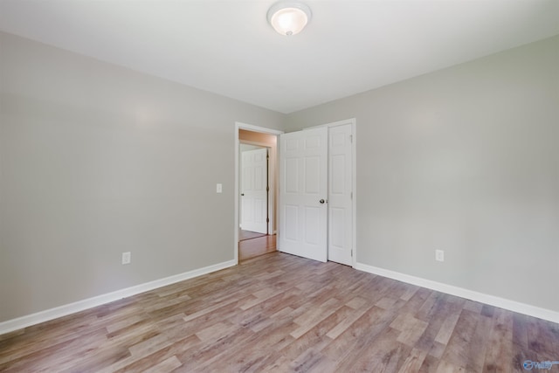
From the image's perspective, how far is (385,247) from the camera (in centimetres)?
299

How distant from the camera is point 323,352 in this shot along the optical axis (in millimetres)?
1643

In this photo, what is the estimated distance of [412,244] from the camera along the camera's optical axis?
277 cm

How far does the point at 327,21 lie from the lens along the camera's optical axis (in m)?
1.80

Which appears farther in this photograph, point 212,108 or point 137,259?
point 212,108

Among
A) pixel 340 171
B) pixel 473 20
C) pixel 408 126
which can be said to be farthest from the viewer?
pixel 340 171

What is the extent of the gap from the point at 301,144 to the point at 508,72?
2.42 m

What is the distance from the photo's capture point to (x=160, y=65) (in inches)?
96.6

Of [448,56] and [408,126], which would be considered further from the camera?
[408,126]

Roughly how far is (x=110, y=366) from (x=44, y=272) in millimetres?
1169

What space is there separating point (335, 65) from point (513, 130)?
1763mm

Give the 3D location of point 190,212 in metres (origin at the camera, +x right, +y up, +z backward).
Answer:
(-1.12, -0.33, -2.98)

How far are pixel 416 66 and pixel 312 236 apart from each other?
8.32 ft

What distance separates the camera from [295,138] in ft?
12.7

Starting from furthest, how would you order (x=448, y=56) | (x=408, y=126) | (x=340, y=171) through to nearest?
(x=340, y=171) → (x=408, y=126) → (x=448, y=56)

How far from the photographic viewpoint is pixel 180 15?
5.73 feet

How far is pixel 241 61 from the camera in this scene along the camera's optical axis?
2.39 metres

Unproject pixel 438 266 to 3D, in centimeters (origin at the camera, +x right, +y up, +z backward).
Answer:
(175, -88, -258)

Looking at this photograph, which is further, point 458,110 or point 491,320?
point 458,110

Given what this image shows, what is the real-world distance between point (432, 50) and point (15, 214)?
391cm

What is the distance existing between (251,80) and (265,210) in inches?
131

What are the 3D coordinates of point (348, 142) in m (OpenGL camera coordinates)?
(0.98, 0.62, -3.34)

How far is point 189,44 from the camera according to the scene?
2.10 meters
